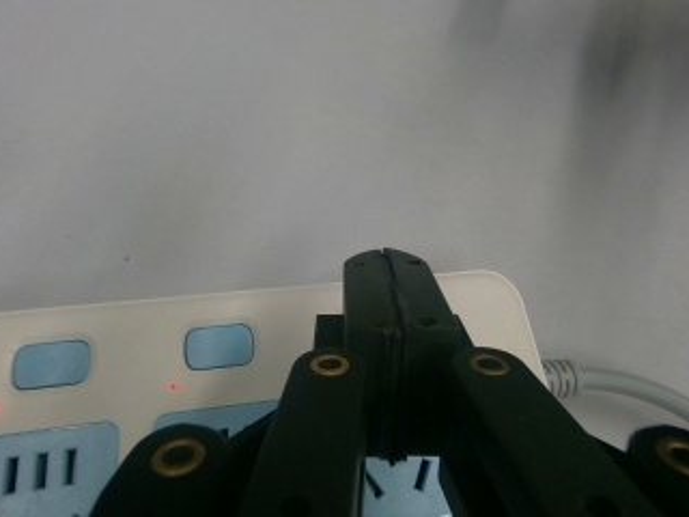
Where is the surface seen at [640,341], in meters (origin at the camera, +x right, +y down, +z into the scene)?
(0.113, 0.032, 0.179)

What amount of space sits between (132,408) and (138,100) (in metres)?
0.128

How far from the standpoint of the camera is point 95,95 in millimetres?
186

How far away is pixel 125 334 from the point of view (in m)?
0.125

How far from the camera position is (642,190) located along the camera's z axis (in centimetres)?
20.8

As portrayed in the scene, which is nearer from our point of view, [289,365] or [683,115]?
[289,365]

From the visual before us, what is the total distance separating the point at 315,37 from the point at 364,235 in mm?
102

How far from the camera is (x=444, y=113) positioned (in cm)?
20.9

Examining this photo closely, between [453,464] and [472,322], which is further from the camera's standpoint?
[472,322]

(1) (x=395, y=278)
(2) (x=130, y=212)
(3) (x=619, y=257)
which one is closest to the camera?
(1) (x=395, y=278)

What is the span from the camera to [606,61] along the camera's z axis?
0.781ft

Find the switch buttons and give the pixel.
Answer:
(220,347)

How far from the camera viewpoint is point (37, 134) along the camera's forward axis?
17.6cm

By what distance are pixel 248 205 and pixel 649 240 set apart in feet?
0.549

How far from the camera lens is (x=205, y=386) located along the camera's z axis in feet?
0.401

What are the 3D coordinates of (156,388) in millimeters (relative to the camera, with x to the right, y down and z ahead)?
(-49, 34, 120)

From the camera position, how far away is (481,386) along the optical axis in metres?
0.063

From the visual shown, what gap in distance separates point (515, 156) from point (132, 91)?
16.4cm
